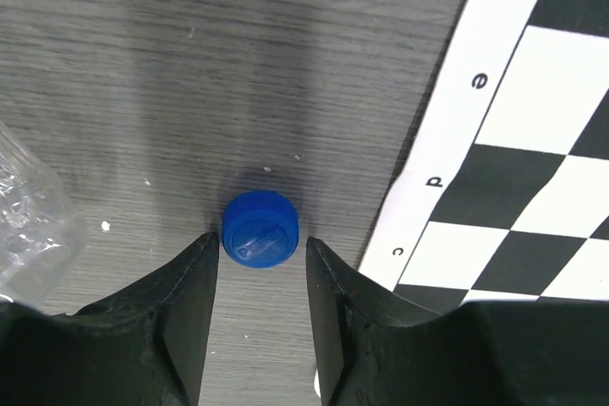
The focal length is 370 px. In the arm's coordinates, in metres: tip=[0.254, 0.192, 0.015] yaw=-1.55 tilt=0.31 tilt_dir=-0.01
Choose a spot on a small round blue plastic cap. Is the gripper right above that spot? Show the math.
Small round blue plastic cap: pixel (259, 233)
Where the gripper would land: (260, 245)
Offset right in the picture ≈ -0.001 m
Offset up in the picture ≈ 0.011 m
Picture right, in the arm's axes = (cos(yaw), sin(yaw)) = (cos(-1.55), sin(-1.55)) = (0.021, -1.000)
Picture up, in the arm's axes = (-sin(yaw), cos(yaw)) = (1.000, 0.021)
Move = offset right × picture right + offset up × picture up = -0.001 × (0.021, -1.000) + 0.011 × (1.000, 0.021) = (0.011, 0.001) m
Target = tip + move = (0.254, 0.192) + (0.011, 0.001) = (0.265, 0.193) m
Distance to move = √(0.011² + 0.001²) = 0.011 m
Lined up (within 0.02 m)? 0.011 < 0.02, so yes
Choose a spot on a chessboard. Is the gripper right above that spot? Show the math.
Chessboard: pixel (501, 223)
Where the gripper would land: (260, 245)
Offset right in the picture ≈ 0.099 m
Offset up in the picture ≈ 0.007 m
Picture right, in the arm's axes = (cos(yaw), sin(yaw)) = (cos(-1.55), sin(-1.55)) = (0.021, -1.000)
Picture up, in the arm's axes = (-sin(yaw), cos(yaw)) = (1.000, 0.021)
Move = offset right × picture right + offset up × picture up = 0.099 × (0.021, -1.000) + 0.007 × (1.000, 0.021) = (0.009, -0.099) m
Target = tip + move = (0.254, 0.192) + (0.009, -0.099) = (0.263, 0.093) m
Distance to move = √(0.009² + (-0.099)²) = 0.099 m
Lined up (within 0.02 m)? 0.099 ≥ 0.02, so no
